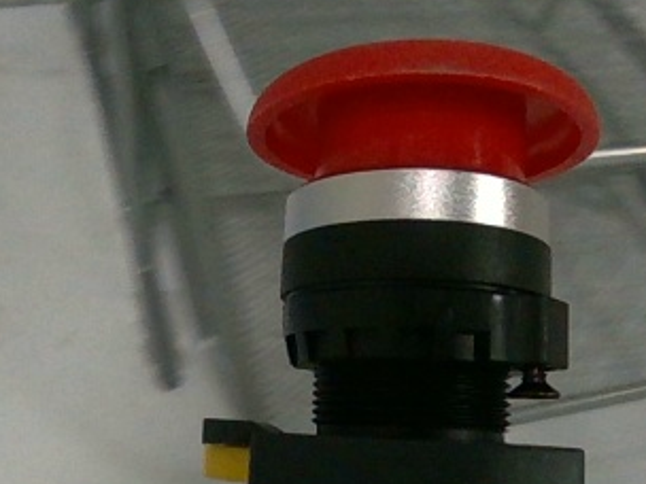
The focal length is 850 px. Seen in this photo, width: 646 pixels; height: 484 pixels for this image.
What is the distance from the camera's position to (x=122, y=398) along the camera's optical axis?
34.1 centimetres

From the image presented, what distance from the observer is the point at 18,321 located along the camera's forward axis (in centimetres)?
36.1

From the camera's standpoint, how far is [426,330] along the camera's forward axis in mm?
74

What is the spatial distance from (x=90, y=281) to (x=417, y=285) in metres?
0.327

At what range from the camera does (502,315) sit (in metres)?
0.075

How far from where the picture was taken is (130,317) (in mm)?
370

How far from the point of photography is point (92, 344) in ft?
1.172

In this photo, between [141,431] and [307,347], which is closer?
[307,347]

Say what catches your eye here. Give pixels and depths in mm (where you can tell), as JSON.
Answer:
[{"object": "button", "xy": [415, 342], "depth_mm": 74}, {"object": "rack", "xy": [517, 24]}]

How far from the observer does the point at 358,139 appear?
7.9cm

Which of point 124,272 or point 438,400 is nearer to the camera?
point 438,400

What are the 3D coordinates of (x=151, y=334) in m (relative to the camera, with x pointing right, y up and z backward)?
(-0.074, -0.040, -0.363)

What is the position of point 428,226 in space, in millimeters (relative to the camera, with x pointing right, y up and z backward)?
(9, 1, -75)

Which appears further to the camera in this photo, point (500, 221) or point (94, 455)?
point (94, 455)

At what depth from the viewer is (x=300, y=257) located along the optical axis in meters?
0.080

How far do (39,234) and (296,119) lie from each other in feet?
1.116

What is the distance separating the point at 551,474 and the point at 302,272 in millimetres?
29
